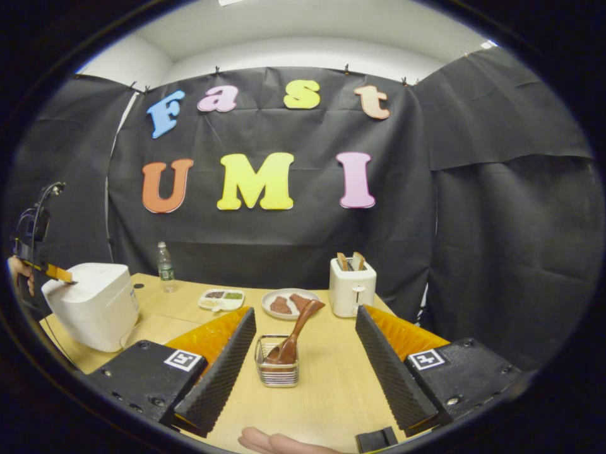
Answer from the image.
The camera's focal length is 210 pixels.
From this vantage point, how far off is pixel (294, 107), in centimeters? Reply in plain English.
In camera coordinates, pixel (294, 107) has a depth of 90.0 centimeters.
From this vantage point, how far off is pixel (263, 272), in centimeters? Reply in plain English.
In camera coordinates, pixel (263, 272) has a depth of 90.6 centimeters.
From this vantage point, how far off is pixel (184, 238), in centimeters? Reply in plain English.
In camera coordinates, pixel (184, 238) has a depth of 84.7 centimeters.
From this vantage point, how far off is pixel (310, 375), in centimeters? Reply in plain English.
In camera coordinates, pixel (310, 375) has a depth of 31.2 centimeters.
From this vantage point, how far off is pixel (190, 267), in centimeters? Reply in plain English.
In camera coordinates, pixel (190, 267) has a depth of 85.7 centimeters.
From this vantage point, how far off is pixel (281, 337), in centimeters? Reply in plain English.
In camera coordinates, pixel (281, 337) has a depth of 36.3 centimeters.
